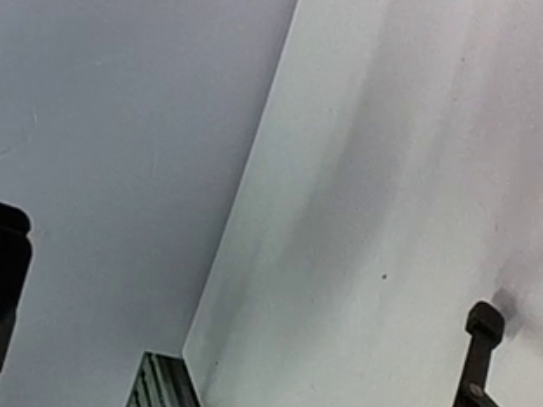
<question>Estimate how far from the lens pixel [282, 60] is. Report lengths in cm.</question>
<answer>54.9 cm</answer>
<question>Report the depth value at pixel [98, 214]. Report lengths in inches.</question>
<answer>21.8 in</answer>
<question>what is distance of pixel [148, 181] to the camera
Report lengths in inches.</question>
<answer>22.1 in</answer>
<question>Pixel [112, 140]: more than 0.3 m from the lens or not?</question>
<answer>yes</answer>
